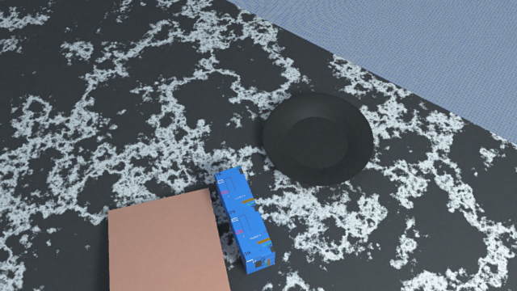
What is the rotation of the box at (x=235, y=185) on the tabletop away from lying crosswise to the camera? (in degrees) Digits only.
70
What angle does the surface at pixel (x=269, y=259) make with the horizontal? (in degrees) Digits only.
90
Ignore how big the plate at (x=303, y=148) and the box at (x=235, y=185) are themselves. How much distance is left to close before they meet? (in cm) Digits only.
4.6
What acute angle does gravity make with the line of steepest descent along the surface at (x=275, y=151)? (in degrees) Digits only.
67
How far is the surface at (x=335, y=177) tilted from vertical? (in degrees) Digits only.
68
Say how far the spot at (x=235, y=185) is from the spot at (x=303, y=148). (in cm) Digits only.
13.3
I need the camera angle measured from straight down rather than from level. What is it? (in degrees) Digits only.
32
